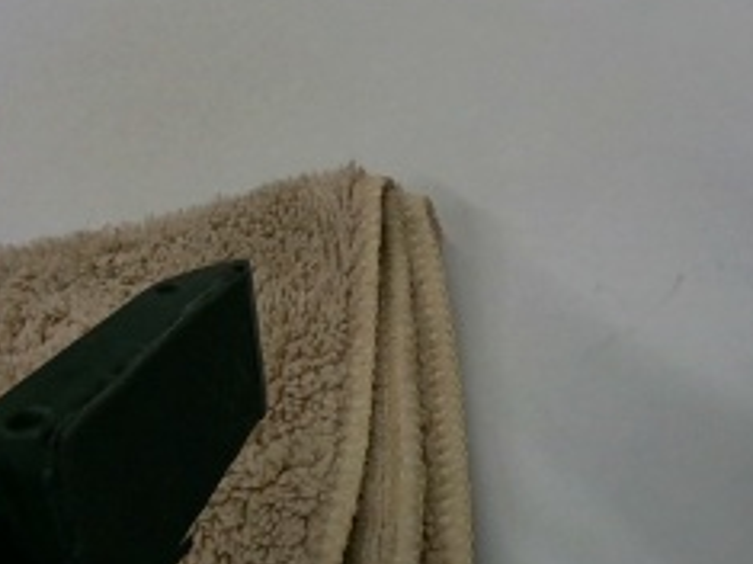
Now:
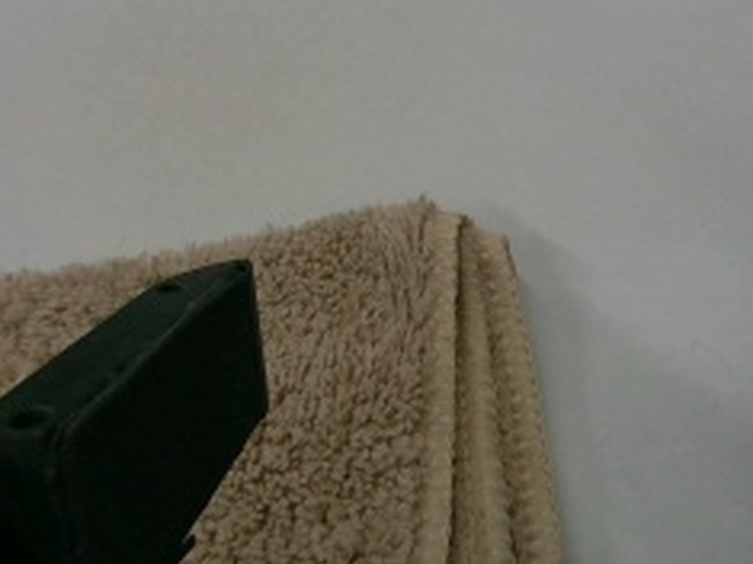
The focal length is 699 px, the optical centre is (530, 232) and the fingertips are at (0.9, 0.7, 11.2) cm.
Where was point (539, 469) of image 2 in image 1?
[451, 393]
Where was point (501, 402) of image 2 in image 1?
[420, 338]
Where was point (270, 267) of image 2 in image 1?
[218, 230]
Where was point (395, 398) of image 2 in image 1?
[322, 333]
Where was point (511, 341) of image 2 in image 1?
[430, 286]
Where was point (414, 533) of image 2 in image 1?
[336, 446]
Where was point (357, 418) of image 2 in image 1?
[289, 352]
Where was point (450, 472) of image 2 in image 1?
[369, 395]
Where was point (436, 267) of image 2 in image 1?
[363, 222]
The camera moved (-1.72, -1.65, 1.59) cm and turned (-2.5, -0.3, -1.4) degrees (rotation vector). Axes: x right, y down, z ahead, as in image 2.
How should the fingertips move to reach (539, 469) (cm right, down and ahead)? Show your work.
Same point in image 1: (451, 393)
Lens distortion: small
With the camera's turn undone = (451, 393) rotated by (2.5, 0.3, 1.4) degrees = (452, 359)
Disparity in y = 359 − 469 = -110 px
Pixels from centre = 359 − 232 = 127 px
Depth = (focal length × move down − pixels from centre × move ahead) / disparity = (699 × (-1.65) − 127 × 1.59) / (-110) = (-1153.35 − 201.93) / (-110) = -1355.28 / (-110) = 12.3 cm
Right of the camera = (x − centre x) × depth / focal length = (539 − 530) × 12.3 / 699 = 0.2 cm
Down from the camera = (y − centre y) × depth / focal length = (469 − 232) × 12.3 / 699 = 4.2 cm
From the fingertips = (right, down, depth) − fingertips = (0.2, 4.2, 12.3) − (0.9, 0.7, 11.2) = (-0.7, 3.5, 1.1) cm
Between the fingers? no
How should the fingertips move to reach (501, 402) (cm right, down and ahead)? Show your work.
Same point in image 1: (420, 338)
Lens distortion: small
With the camera's turn undone = (420, 338) rotated by (2.5, 0.3, 1.4) degrees = (422, 304)
Disparity in y = 304 − 402 = -98 px
Pixels from centre = 304 − 232 = 72 px
Depth = (focal length × move down − pixels from centre × move ahead) / disparity = (699 × (-1.65) − 72 × 1.59) / (-98) = (-1153.35 − 114.48) / (-98) = -1267.83 / (-98) = 12.9 cm
Right of the camera = (x − centre x) × depth / focal length = (501 − 530) × 12.9 / 699 = -0.5 cm
Down from the camera = (y − centre y) × depth / focal length = (402 − 232) × 12.9 / 699 = 3.1 cm
From the fingertips = (right, down, depth) − fingertips = (-0.5, 3.1, 12.9) − (0.9, 0.7, 11.2) = (-1.4, 2.4, 1.7) cm
Between the fingers? no
